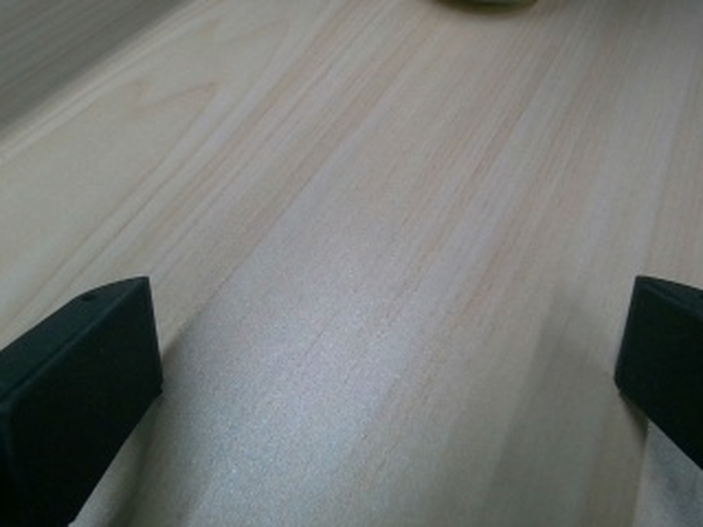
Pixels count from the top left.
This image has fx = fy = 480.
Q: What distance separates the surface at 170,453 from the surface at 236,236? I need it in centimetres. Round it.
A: 7 cm
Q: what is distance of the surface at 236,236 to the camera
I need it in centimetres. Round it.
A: 15 cm
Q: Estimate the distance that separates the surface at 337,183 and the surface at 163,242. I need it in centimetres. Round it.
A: 6 cm
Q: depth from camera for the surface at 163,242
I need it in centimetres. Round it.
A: 15 cm
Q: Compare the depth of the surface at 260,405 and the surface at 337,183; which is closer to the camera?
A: The surface at 260,405
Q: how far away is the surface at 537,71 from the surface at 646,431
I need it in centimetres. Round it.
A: 15 cm
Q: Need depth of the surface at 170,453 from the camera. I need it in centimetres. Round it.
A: 10 cm
